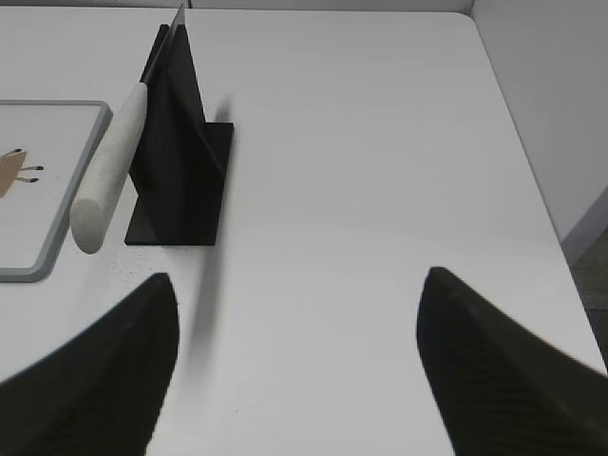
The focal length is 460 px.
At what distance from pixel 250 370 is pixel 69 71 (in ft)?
1.367

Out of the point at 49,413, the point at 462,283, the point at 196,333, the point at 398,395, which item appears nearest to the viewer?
the point at 49,413

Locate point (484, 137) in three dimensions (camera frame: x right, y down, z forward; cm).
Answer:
(18.7, -7.6, 48.9)

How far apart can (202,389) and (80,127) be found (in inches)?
12.11

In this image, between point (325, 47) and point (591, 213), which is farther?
point (325, 47)

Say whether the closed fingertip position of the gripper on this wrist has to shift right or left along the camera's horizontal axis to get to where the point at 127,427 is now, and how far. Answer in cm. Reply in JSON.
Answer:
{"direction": "left", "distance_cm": 3.2}

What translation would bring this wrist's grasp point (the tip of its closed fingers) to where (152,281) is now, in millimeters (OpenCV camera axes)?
(-35, -9, -11)

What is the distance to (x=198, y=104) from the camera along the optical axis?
1.516ft

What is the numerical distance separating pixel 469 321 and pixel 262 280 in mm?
306

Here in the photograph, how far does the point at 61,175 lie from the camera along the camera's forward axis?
1.471ft

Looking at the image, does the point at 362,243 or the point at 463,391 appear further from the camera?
the point at 362,243

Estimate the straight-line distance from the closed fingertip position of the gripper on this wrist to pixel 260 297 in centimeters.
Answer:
26.3

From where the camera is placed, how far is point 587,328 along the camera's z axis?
36.4 cm

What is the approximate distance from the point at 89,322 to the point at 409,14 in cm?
53.2

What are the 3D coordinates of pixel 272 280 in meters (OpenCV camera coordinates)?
(-0.028, 0.058, 0.388)

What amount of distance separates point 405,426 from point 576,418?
0.943 feet

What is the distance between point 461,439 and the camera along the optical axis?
98 mm

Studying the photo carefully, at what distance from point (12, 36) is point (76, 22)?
7.8cm

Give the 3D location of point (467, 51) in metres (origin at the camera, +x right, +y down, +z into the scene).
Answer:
(0.199, -0.195, 0.577)

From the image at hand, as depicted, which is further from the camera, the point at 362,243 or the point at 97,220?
the point at 362,243

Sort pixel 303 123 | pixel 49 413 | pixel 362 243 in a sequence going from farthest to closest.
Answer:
pixel 303 123, pixel 362 243, pixel 49 413

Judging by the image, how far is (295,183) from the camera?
45.0 centimetres

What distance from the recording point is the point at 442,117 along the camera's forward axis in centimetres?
50.6

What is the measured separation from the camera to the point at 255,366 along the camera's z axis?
0.345m

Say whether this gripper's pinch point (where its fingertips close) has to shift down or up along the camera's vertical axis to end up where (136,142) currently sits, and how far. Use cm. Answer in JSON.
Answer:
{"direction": "up", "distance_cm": 7.1}

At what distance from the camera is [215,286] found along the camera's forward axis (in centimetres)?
38.4

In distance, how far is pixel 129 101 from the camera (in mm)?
323
